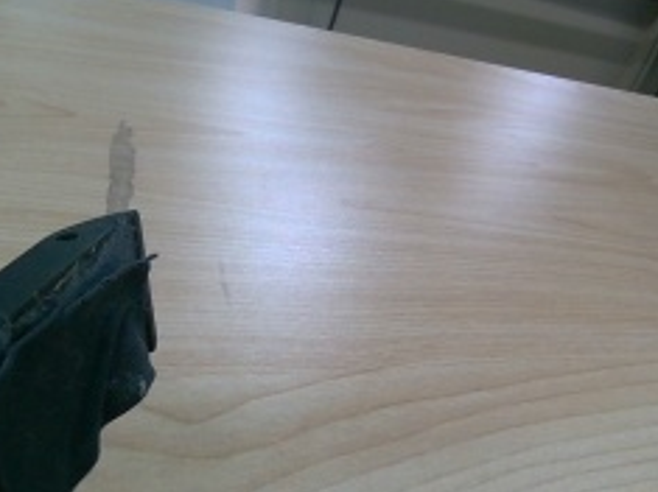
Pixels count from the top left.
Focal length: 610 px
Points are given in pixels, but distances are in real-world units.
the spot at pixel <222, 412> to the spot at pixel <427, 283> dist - 10 cm
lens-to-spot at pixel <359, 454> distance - 16 cm
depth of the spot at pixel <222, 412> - 16 cm
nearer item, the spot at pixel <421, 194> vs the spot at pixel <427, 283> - the spot at pixel <427, 283>
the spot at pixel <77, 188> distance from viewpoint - 23 cm
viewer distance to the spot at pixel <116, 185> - 23 cm
